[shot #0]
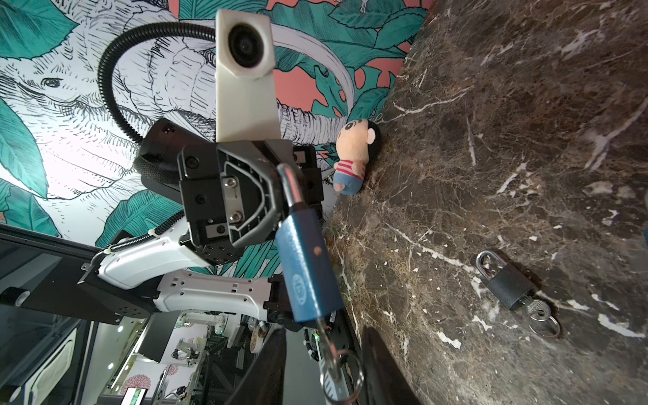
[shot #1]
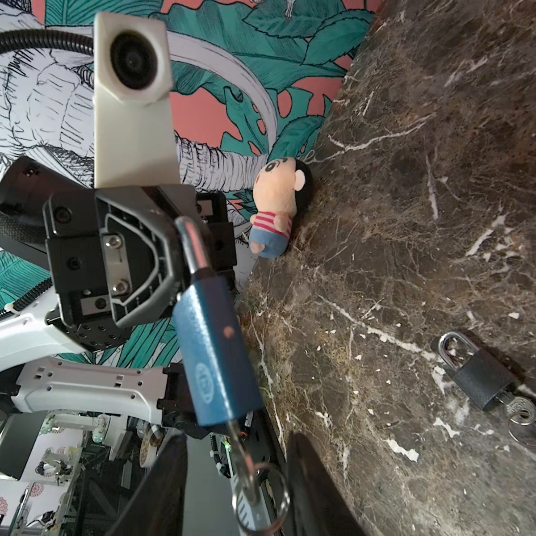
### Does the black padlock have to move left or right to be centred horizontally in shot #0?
left

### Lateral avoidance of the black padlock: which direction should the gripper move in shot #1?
left

